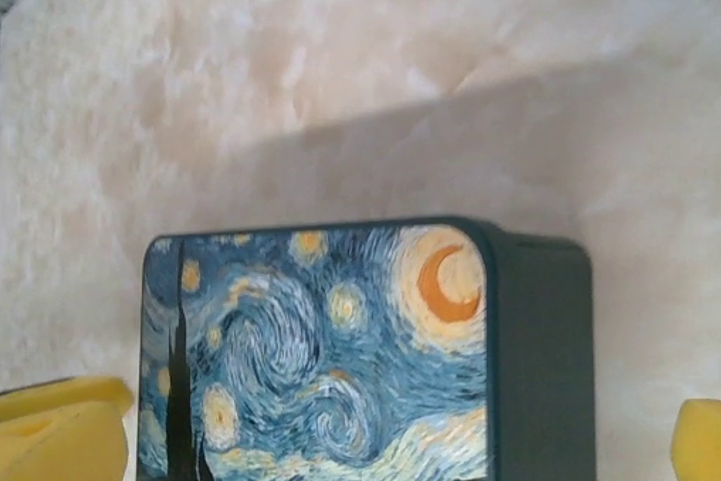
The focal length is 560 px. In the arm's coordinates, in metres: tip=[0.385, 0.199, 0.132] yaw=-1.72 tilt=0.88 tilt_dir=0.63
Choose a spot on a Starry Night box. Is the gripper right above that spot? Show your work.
Starry Night box: at (375, 388)
Where the gripper would land: (632, 357)
Gap right in the picture ≈ -0.047 m
Gap up in the picture ≈ -0.005 m
Picture right, in the arm's axes = (cos(yaw), sin(yaw)) = (cos(-1.72), sin(-1.72)) = (-0.149, -0.989)
Picture up, in the arm's axes = (-sin(yaw), cos(yaw)) = (0.989, -0.149)
Move = gap right · picture right + gap up · picture up = -0.047 · (-0.149, -0.989) + (-0.005) · (0.989, -0.149) = (0.002, 0.047) m
New position = tip + move = (0.385, 0.199) + (0.002, 0.047) = (0.387, 0.246) m
Distance to move = √(0.002² + 0.047²) = 0.047 m
Lined up (within 0.02 m)? 0.047 ≥ 0.02, so no
